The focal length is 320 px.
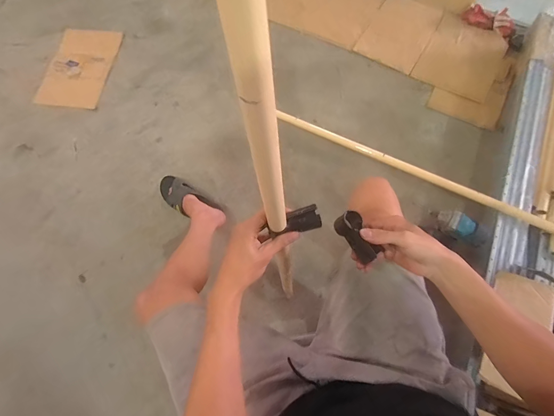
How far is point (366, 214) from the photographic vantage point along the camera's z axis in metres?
0.572

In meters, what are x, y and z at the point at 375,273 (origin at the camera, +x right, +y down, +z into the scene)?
(0.166, 0.110, 0.532)

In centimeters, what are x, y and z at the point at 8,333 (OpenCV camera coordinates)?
(-80.1, 37.6, 98.5)

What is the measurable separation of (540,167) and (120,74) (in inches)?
61.24

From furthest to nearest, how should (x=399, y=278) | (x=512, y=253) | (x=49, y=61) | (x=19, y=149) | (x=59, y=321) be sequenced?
(x=49, y=61) > (x=19, y=149) > (x=59, y=321) > (x=512, y=253) > (x=399, y=278)

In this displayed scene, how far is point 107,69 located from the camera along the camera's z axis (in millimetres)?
1349

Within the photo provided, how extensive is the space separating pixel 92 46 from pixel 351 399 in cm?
157.6

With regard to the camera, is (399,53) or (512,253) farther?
(399,53)

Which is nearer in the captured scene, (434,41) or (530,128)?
(530,128)

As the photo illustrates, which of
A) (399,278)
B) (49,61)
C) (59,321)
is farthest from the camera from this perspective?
(49,61)

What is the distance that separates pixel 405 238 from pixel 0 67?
1.778 m

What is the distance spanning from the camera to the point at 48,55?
140.4cm

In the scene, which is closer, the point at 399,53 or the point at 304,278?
the point at 304,278

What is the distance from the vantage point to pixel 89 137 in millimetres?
1249

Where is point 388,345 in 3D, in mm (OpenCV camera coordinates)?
(174, 215, 496)

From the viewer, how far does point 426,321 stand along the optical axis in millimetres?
506

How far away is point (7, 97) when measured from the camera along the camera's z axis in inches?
52.15

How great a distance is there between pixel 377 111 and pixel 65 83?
126.1 cm

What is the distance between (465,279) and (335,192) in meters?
0.733

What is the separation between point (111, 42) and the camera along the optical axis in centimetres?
137.5

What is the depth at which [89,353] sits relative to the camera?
951 millimetres

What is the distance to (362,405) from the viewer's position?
0.407m

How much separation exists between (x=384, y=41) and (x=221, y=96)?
0.724 m
